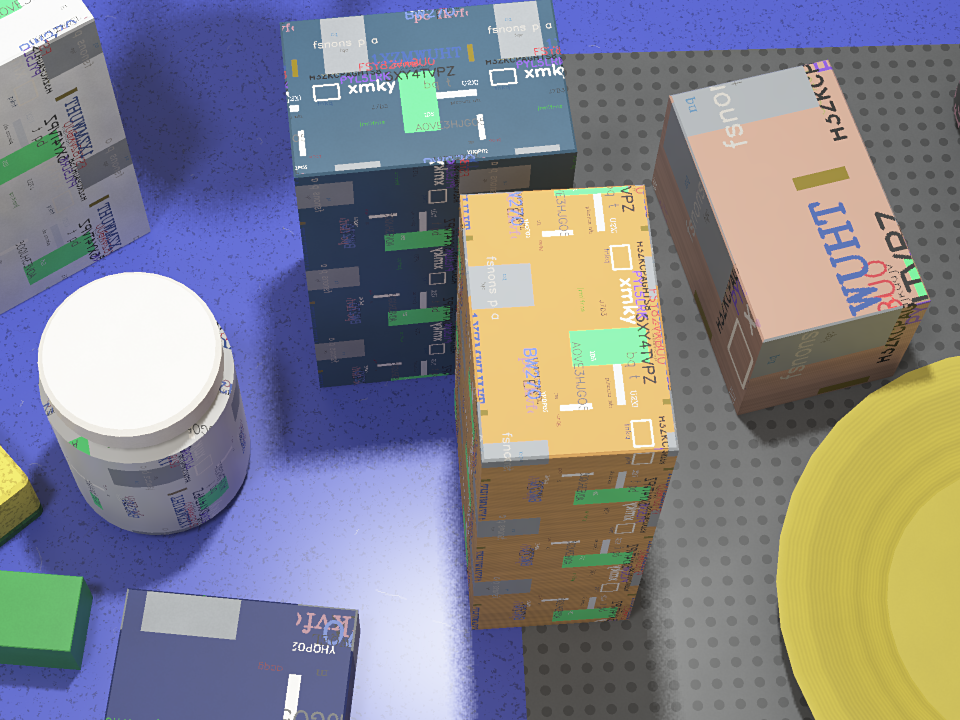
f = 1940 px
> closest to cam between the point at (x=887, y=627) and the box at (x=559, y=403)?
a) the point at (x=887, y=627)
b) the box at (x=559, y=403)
b)
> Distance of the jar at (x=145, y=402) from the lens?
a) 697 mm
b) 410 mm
a)
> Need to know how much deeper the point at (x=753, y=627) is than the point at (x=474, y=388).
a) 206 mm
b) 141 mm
b)
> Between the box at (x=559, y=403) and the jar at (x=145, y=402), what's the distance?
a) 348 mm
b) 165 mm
b)
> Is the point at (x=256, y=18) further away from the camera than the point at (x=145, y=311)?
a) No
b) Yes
b)
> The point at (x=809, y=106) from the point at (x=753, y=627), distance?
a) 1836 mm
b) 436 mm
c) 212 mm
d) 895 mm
c)
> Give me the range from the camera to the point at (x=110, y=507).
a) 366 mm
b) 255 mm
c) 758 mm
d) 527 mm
c)
